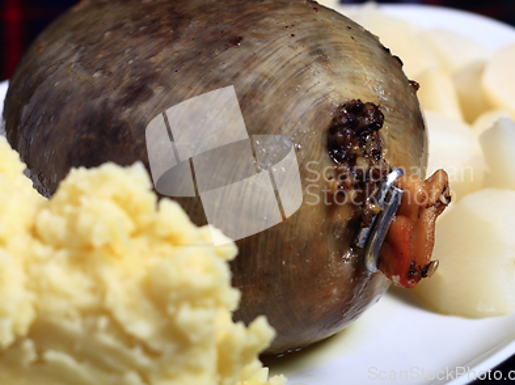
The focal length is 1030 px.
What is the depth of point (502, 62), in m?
0.318
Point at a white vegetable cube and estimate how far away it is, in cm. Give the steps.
Pixel: (477, 256)
Opposite edges: (456, 314), (502, 190)
Apparent span = √((502 − 456)² + (314 − 190)²) = 132 px
Physical span ≈ 3.4 cm
Distance from the camera = focal length × physical span ÷ apparent span = 1030 × 3.4 ÷ 132 = 26.5 cm
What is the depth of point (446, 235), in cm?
26.6
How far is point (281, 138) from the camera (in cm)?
22.6
